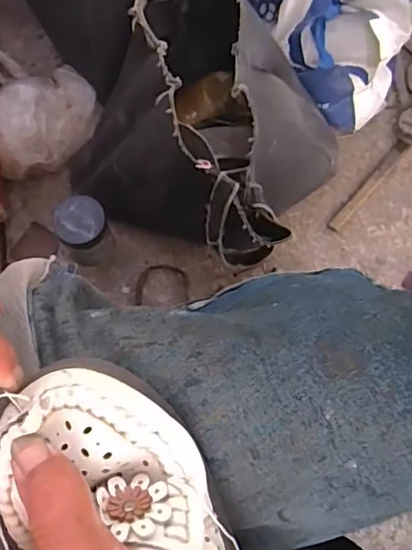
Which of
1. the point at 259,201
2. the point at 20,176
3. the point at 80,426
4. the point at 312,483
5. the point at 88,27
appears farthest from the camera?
the point at 20,176

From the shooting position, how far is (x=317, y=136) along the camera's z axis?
0.66m

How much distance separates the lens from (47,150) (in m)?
0.68

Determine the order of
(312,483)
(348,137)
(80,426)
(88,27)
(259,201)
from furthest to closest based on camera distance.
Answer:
1. (348,137)
2. (88,27)
3. (259,201)
4. (312,483)
5. (80,426)

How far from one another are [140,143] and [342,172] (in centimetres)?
33.1

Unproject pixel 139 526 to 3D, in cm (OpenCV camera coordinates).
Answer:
(-2.6, 9.7, 20.4)

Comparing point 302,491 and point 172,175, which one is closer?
point 302,491

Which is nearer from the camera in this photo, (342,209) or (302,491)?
(302,491)

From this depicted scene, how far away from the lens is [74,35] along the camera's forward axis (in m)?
0.63

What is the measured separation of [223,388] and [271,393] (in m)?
0.02

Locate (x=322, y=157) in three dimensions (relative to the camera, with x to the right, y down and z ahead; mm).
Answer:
(144, -145, 674)

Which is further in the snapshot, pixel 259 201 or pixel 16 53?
pixel 16 53

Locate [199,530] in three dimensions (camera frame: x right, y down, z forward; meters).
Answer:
(-0.003, 0.101, 0.209)

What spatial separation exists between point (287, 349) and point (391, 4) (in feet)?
1.87

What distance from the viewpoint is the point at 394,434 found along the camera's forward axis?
0.25 metres

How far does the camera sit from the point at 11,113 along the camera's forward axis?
0.65 m

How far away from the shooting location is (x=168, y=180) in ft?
1.76

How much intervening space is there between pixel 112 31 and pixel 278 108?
21.9 cm

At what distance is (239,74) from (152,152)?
0.381ft

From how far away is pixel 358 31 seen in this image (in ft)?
2.12

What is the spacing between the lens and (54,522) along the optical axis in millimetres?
188

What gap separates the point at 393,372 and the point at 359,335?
2.4 centimetres

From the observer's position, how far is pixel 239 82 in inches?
20.89
